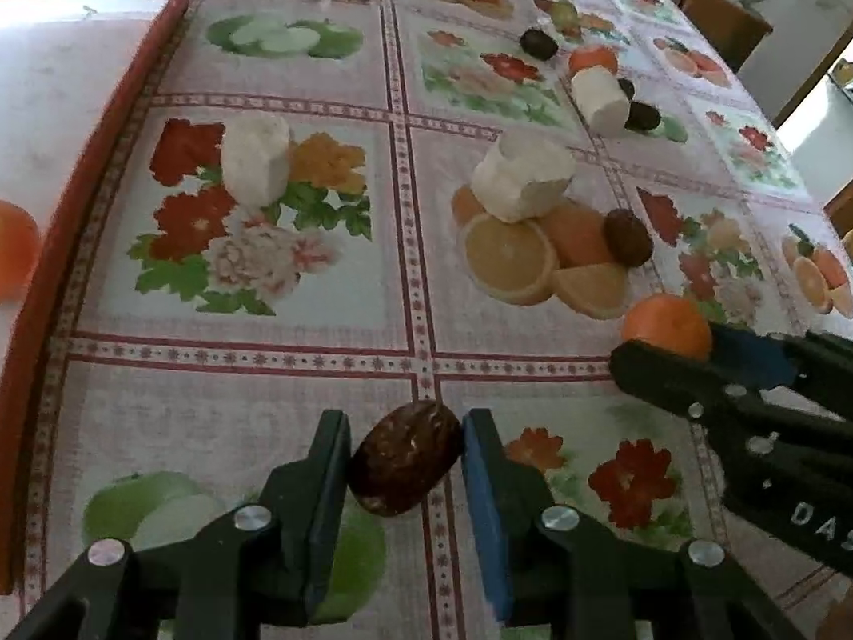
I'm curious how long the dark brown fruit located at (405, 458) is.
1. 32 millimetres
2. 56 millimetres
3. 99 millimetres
1
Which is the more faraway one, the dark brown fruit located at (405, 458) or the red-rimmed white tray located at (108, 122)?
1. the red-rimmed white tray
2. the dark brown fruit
1
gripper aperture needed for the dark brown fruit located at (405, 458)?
20 millimetres
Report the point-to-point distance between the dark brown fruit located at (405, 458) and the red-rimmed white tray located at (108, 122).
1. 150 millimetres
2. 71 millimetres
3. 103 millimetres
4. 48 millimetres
1
